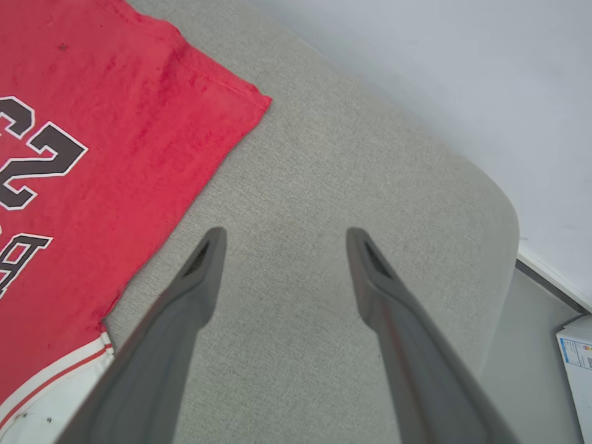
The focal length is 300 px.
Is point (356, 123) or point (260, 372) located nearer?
point (260, 372)

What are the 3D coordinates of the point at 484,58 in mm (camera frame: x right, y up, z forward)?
(254, 220, 411)

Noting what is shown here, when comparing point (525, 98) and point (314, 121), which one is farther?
point (525, 98)

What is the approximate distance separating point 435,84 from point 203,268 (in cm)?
52.0

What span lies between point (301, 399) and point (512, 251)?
33.8 centimetres

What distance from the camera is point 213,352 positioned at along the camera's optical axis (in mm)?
279

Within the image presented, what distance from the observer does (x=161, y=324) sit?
6.7 cm

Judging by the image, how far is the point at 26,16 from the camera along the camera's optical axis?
27.4 cm

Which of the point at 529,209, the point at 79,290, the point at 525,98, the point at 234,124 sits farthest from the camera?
the point at 529,209

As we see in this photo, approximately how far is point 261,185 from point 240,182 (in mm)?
21

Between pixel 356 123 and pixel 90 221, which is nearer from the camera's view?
pixel 90 221

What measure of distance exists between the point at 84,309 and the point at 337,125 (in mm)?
318

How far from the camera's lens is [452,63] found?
0.438m

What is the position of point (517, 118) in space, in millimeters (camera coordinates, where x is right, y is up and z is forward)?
(331, 156, 460)

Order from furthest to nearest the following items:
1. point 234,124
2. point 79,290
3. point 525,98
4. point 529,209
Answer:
point 529,209
point 525,98
point 234,124
point 79,290

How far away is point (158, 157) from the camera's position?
0.284 m

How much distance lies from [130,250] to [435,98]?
1.639 ft

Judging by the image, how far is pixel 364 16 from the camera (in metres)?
0.440

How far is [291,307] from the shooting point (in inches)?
11.94

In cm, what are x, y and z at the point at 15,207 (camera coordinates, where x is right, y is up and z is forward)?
(-24.5, 1.3, 24.6)

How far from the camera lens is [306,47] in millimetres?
373

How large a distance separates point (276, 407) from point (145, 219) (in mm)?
218

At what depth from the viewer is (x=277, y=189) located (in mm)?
315
